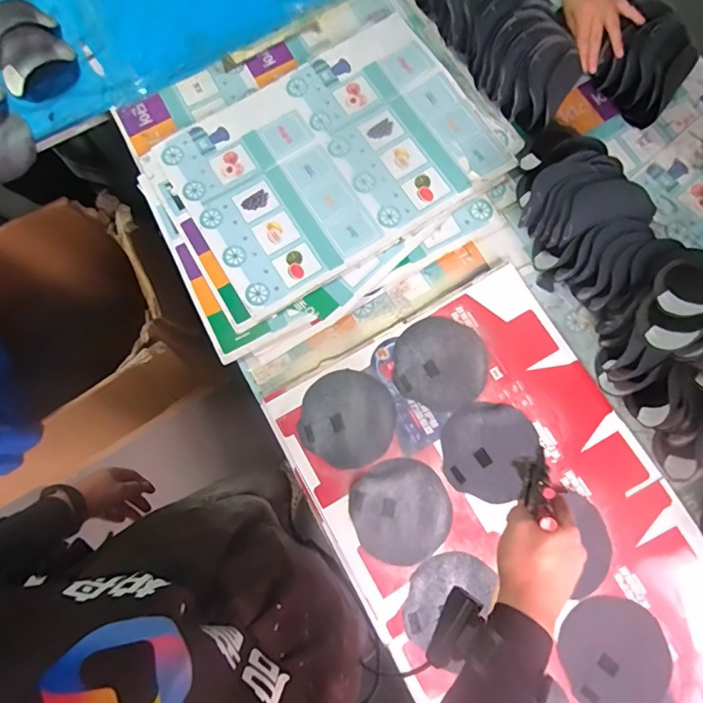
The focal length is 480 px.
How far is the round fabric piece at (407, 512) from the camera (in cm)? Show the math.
Edge pixels: (400, 457), (400, 566)
Physical span ≈ 15.9 cm
Apparent span = 566 - 457 = 109 px
Depth = focal length × physical span / apparent span = 480 × 15.9 / 109 = 70.0 cm
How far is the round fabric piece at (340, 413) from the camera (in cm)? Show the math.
Edge pixels: (347, 368), (346, 470)
Physical span ≈ 15.7 cm
Apparent span = √((347 - 346)² + (470 - 368)²) = 102 px
Depth = focal length × physical span / apparent span = 480 × 15.7 / 102 = 73.9 cm
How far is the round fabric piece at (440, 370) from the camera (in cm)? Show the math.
Edge pixels: (440, 316), (440, 413)
Physical span ≈ 15.3 cm
Apparent span = 413 - 316 = 97 px
Depth = focal length × physical span / apparent span = 480 × 15.3 / 97 = 75.7 cm
